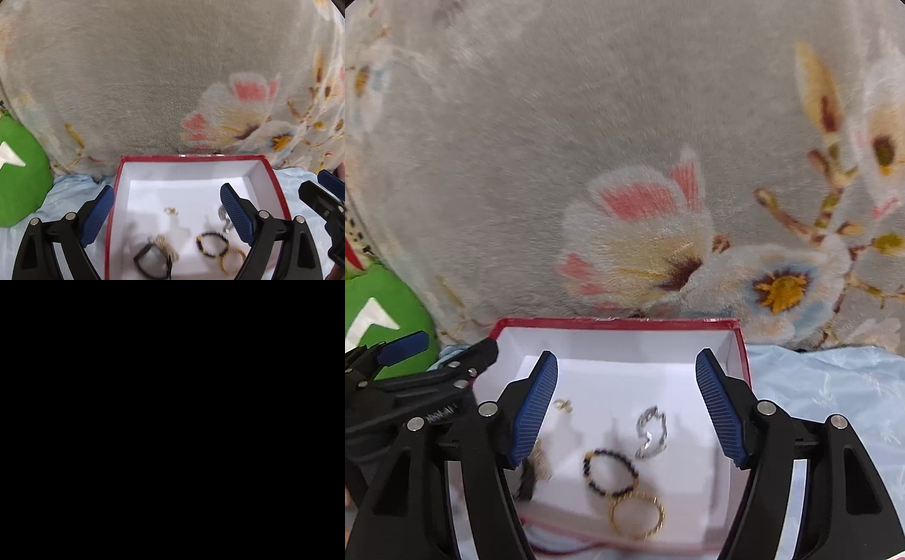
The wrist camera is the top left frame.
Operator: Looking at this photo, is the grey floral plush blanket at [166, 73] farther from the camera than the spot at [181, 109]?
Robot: No.
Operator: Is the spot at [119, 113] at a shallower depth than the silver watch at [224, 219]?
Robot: Yes.
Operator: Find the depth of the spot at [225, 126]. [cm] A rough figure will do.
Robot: The spot at [225, 126] sits about 26 cm away.
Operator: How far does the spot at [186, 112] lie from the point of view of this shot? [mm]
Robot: 238 mm.
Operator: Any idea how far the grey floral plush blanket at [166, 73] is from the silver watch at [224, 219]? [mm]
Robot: Just about 303 mm.
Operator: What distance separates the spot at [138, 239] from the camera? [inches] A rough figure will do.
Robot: I'd say 9 in.
